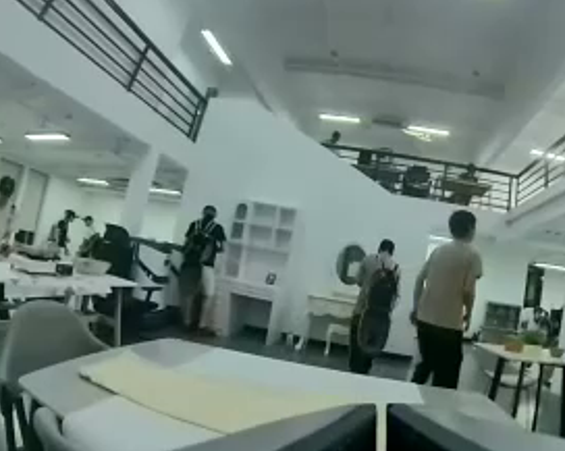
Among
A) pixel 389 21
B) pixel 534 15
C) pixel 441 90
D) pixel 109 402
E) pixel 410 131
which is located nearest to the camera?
pixel 109 402

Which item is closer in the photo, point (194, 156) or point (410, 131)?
point (194, 156)

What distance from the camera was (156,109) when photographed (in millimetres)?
4802

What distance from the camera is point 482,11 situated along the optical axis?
13.199 feet

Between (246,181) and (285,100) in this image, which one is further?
(285,100)

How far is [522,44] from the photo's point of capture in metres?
4.186

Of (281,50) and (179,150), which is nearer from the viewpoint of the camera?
(179,150)

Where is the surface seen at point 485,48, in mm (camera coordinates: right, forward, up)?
(3653, 4785, 3566)

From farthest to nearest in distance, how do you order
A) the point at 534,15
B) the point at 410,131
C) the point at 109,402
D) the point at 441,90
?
1. the point at 410,131
2. the point at 441,90
3. the point at 534,15
4. the point at 109,402

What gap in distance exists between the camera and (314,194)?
15.393ft

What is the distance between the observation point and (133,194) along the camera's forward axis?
4653mm

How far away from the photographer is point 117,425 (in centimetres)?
52.9

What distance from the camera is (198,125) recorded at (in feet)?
18.439

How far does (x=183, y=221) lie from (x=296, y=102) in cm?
560.0

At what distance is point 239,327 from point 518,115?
7065mm

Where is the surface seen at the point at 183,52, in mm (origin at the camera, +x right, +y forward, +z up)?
(-2385, 6938, 3870)

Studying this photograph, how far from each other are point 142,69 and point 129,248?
2812 mm

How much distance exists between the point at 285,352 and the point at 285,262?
1285 mm

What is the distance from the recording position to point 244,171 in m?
5.074

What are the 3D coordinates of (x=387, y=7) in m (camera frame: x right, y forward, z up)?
(1.670, 4.943, 4.069)

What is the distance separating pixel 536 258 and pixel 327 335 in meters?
5.280

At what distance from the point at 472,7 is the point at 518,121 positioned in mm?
2884

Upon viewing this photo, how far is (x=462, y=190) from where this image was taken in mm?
5630
